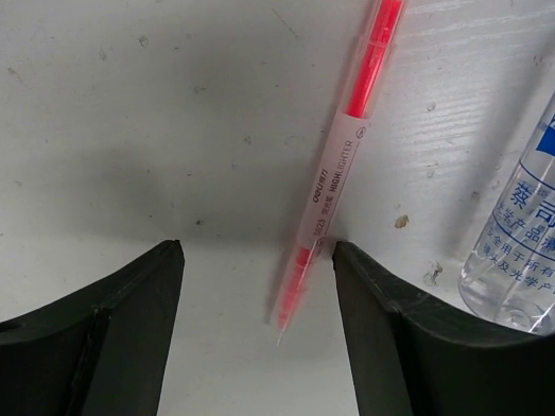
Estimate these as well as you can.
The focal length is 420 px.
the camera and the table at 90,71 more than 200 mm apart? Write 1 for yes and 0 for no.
0
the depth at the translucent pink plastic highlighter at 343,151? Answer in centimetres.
12.8 cm or so.
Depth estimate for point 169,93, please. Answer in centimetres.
It's about 12.3 cm away.
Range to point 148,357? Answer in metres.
0.108 m from the camera.
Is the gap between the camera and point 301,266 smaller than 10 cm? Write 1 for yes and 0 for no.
0
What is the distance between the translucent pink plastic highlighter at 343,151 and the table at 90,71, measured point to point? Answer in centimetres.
I get 7.9 cm.
